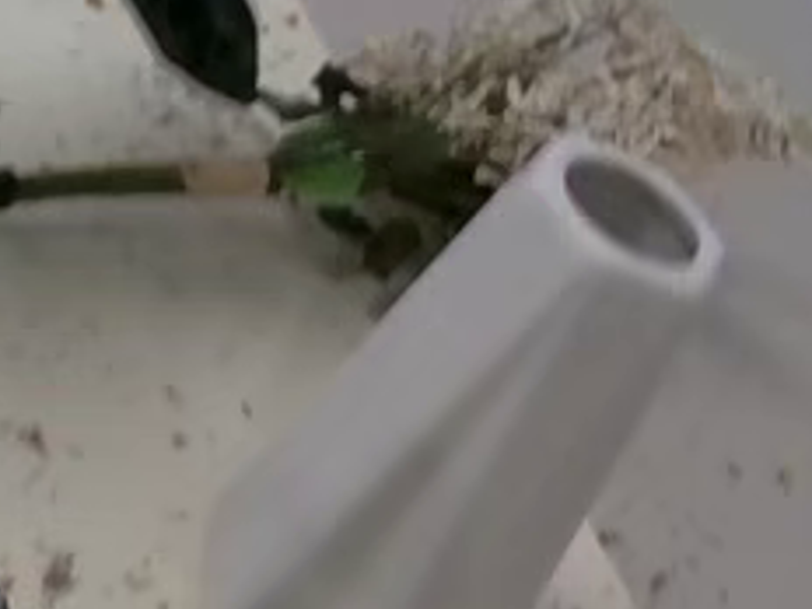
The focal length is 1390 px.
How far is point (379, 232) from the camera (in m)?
0.44
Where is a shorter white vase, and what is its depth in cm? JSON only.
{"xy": [379, 558], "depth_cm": 28.4}
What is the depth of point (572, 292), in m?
0.24
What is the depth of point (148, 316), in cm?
39.6
